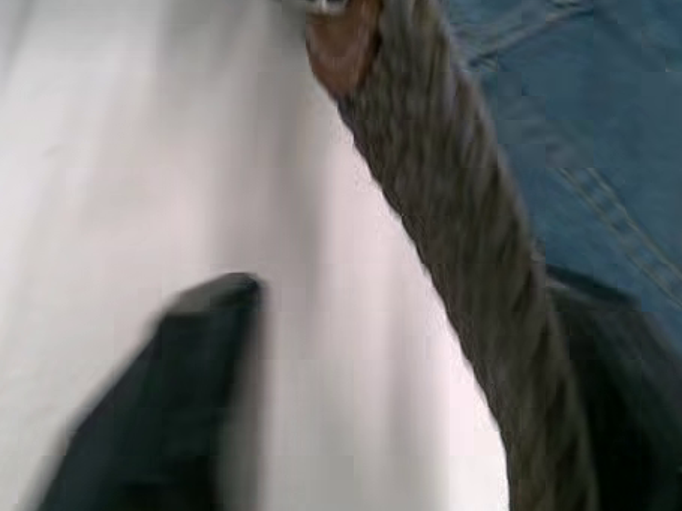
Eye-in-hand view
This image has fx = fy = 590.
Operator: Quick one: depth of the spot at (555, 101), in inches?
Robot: 8.4
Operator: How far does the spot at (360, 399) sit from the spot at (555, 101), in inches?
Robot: 5.1
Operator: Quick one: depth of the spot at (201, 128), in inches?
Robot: 8.4
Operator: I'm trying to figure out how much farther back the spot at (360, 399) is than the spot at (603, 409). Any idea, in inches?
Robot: 4.7
